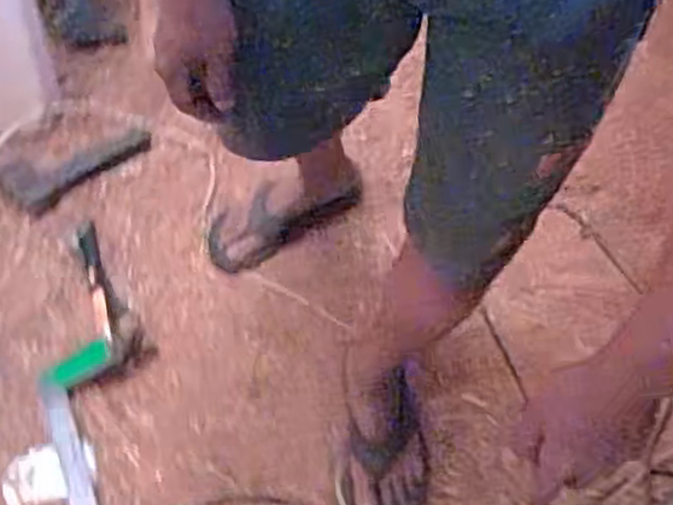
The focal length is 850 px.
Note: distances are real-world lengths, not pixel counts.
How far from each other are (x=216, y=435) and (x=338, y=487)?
7.39 inches

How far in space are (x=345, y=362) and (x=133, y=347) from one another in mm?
321

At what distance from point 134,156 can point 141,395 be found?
19.59 inches

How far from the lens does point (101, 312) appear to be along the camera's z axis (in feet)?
4.276

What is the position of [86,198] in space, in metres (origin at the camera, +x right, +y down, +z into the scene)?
(-0.431, -0.091, 1.469)

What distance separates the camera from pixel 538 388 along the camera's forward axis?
4.241 feet

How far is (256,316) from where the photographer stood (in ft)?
4.313

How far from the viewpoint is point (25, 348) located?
51.06 inches

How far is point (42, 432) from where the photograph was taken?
121.1cm

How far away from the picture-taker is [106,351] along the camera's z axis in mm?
1261

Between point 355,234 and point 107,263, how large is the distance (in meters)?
0.410

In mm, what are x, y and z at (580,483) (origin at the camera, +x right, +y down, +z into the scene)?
(349, 333, 1204)

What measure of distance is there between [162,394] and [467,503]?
1.539ft

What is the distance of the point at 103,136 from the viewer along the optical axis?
1558mm

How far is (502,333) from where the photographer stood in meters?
1.349

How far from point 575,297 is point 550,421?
0.756ft

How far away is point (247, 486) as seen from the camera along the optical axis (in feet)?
3.778

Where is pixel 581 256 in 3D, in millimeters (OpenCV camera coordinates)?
(409, 9, 1436)
